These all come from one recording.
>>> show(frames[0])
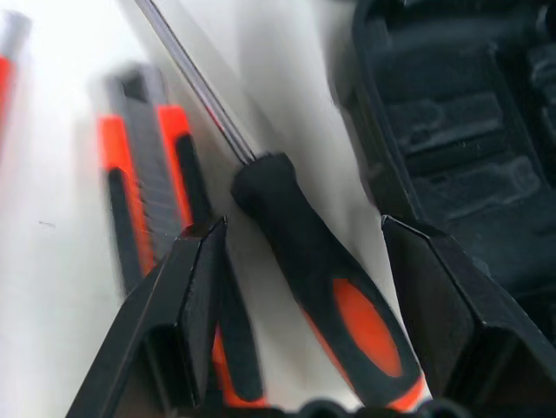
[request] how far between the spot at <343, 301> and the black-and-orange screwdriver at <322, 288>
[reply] 0.7 centimetres.
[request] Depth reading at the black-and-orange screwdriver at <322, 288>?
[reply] 10.0 centimetres.
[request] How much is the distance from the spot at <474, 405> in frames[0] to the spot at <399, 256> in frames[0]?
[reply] 4.3 centimetres.
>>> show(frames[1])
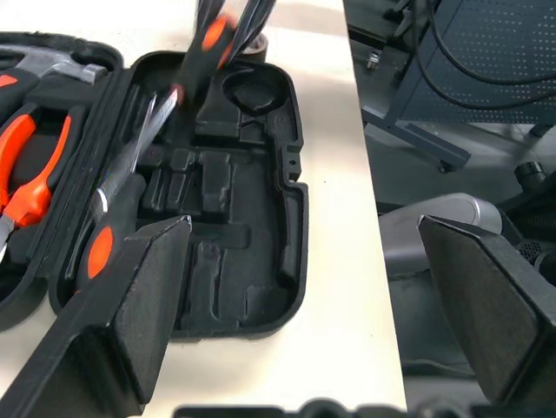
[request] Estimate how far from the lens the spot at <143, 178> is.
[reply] 22.4 centimetres.
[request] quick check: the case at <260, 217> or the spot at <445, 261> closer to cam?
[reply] The spot at <445, 261>.
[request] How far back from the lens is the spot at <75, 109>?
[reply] 24.9 centimetres.
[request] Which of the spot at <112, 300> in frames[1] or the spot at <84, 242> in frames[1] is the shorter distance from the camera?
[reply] The spot at <112, 300> in frames[1].
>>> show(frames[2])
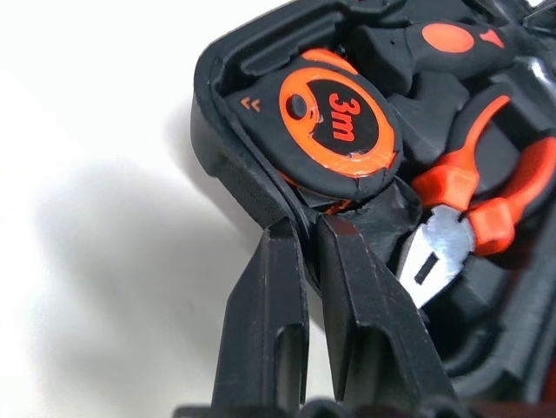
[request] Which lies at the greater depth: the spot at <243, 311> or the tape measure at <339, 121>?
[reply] The tape measure at <339, 121>.
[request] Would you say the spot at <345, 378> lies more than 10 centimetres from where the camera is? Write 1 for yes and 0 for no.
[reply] 0
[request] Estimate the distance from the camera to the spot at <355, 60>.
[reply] 15.0 centimetres.
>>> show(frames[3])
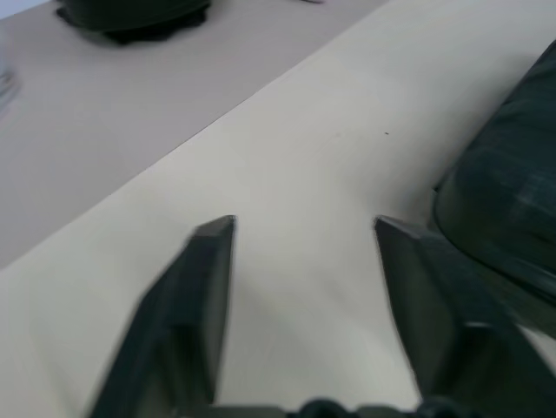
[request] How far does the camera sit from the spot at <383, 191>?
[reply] 19.6 centimetres.
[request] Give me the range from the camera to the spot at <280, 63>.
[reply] 28.9 centimetres.
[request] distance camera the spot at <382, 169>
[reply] 20.6 centimetres.
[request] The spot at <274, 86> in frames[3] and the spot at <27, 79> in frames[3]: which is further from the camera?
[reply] The spot at <27, 79> in frames[3].
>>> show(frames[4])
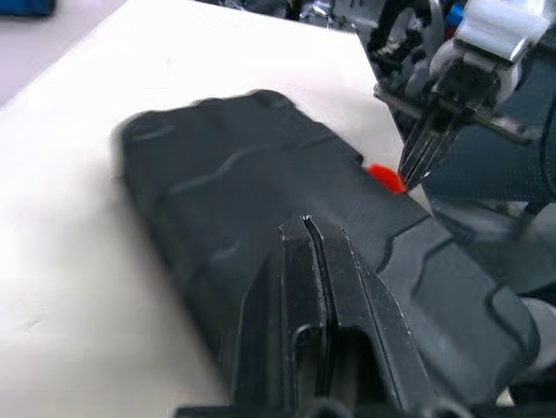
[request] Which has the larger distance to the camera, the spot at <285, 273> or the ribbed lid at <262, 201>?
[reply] The ribbed lid at <262, 201>.
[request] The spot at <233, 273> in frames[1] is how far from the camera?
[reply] 21.2 centimetres.
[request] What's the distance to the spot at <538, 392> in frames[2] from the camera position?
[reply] 10.1 centimetres.
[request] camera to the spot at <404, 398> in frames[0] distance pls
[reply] 9.5 centimetres.
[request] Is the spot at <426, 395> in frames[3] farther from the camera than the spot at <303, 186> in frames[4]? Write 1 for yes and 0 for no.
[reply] 0
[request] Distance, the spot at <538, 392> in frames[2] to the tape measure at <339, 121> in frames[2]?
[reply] 10.3 centimetres.
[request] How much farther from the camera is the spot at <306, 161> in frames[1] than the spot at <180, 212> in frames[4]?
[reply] 11.2 centimetres.
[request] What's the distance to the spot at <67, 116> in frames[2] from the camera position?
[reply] 13.7 centimetres.
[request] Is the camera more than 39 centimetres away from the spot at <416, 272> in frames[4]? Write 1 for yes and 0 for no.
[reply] 0
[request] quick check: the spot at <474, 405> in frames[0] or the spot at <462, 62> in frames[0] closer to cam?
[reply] The spot at <474, 405> in frames[0].
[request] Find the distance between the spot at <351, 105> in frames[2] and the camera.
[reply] 12.2 centimetres.
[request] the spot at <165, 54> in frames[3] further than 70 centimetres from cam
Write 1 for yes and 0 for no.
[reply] 0
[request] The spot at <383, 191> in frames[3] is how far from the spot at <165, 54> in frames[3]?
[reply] 24.9 centimetres.
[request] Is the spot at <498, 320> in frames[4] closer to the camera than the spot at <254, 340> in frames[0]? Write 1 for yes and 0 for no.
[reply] 0
